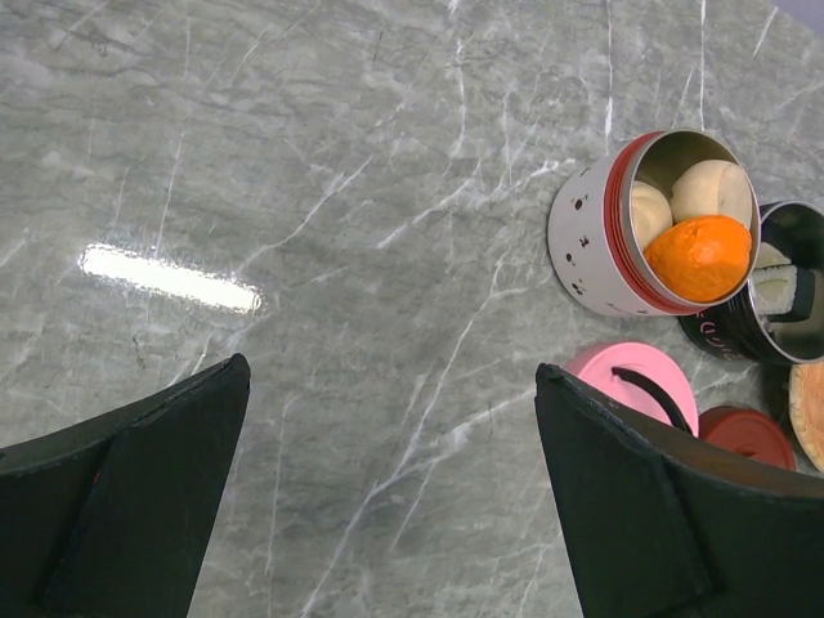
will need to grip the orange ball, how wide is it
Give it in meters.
About 0.051 m.
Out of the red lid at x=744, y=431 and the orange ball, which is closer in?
The orange ball.
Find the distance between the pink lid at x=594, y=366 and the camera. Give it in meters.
About 0.343 m.
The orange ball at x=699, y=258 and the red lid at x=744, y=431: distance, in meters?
About 0.194 m.
